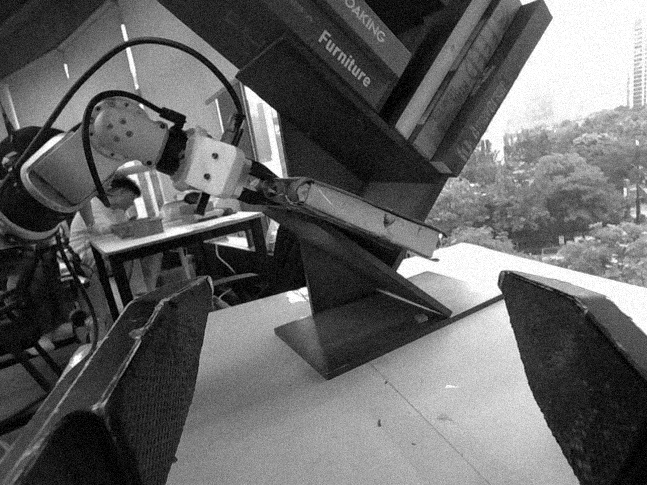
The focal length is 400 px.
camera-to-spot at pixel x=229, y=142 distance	0.396 m
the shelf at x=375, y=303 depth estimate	0.604 m
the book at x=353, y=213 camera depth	0.387 m
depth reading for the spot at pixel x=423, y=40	0.454 m
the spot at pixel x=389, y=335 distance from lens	0.503 m
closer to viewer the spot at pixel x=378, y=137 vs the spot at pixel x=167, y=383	The spot at pixel x=167, y=383
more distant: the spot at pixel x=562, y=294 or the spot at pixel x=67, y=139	The spot at pixel x=67, y=139
